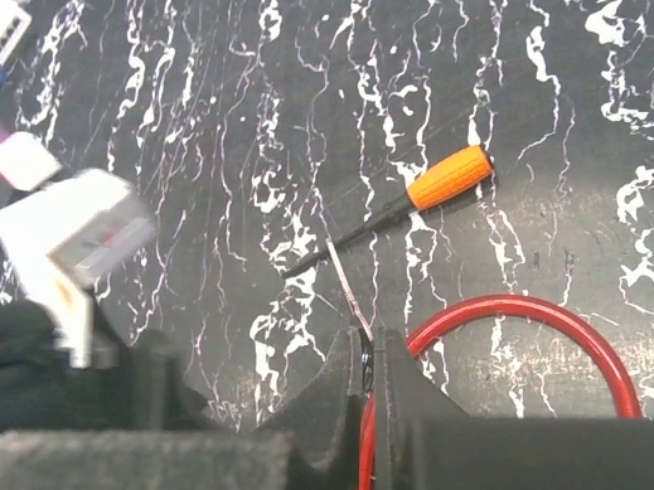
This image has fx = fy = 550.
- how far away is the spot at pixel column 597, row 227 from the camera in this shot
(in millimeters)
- 355 mm
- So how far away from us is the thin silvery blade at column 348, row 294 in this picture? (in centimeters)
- 40.8 cm
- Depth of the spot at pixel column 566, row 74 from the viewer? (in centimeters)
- 40.5 cm
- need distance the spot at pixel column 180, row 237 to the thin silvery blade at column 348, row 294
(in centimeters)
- 18.7 cm
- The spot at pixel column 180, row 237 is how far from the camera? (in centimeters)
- 51.4 cm
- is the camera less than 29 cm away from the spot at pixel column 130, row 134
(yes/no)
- no
